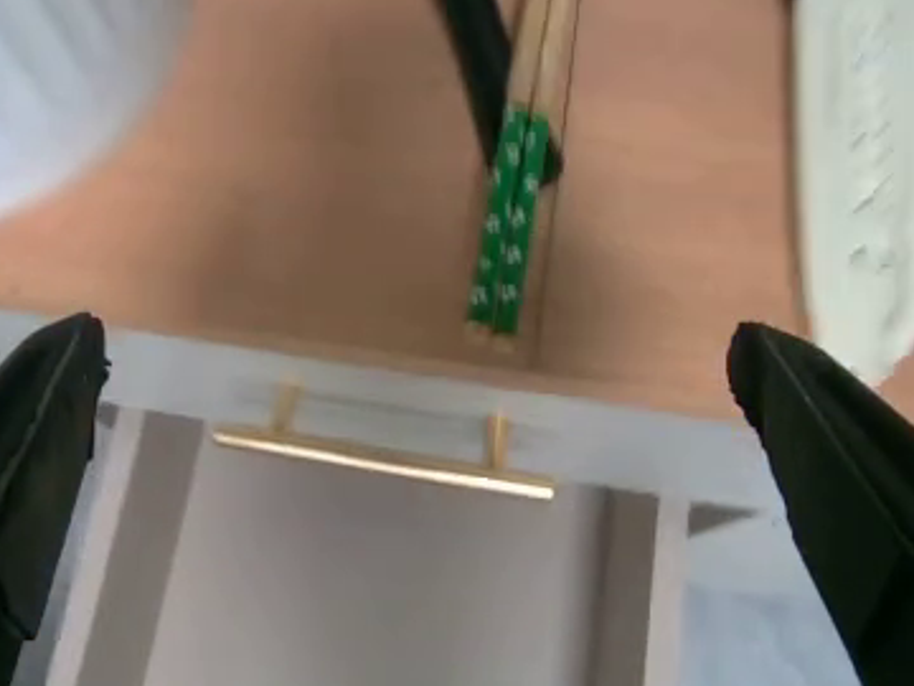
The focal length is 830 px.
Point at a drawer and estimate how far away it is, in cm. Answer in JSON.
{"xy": [356, 636], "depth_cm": 60.1}
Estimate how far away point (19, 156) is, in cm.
23.5
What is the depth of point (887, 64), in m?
0.229
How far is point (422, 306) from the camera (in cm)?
22.6
